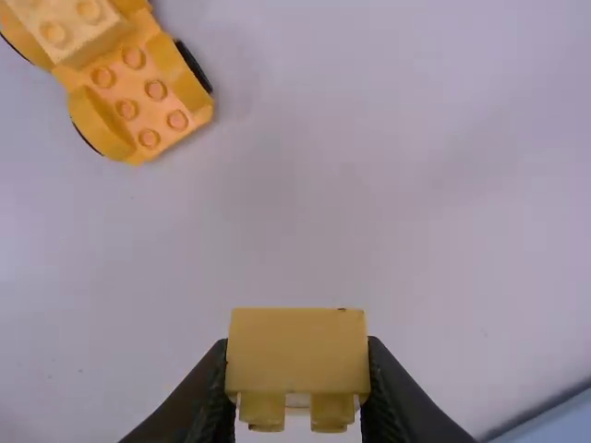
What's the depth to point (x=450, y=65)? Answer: It's 19.7 cm away.
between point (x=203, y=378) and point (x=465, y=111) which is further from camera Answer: Point (x=465, y=111) is more distant.
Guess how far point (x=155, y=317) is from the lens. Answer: Looks like 21.9 cm.
